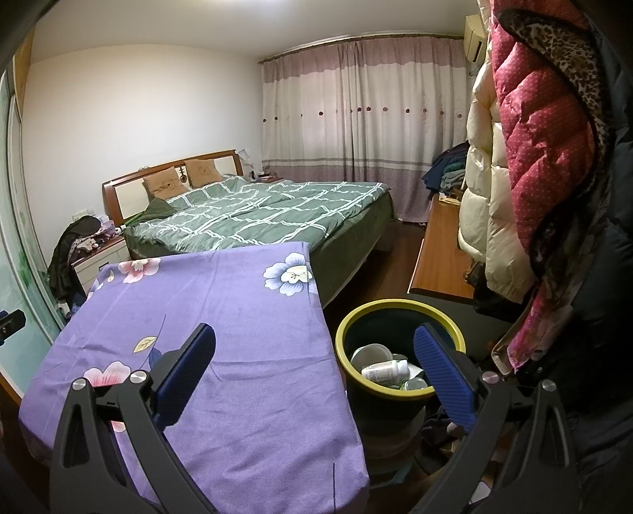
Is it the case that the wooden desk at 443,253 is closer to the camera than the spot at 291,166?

yes

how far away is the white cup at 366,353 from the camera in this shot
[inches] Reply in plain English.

From the viewpoint of this photo, the white cup at 366,353 is 16.2 in away.

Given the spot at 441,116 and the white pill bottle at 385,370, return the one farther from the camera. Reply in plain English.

From the camera's viewpoint, the farther of the spot at 441,116 and the white pill bottle at 385,370 is the spot at 441,116.

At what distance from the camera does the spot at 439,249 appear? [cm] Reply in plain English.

Measured from the camera, the spot at 439,249 is 95.8 cm away.

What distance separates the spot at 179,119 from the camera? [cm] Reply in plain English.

Looking through the camera, the spot at 179,119 is about 221.9 cm away.

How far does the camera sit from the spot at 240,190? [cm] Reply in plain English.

From the viewpoint of this photo, the spot at 240,190 is 242.2 cm away.

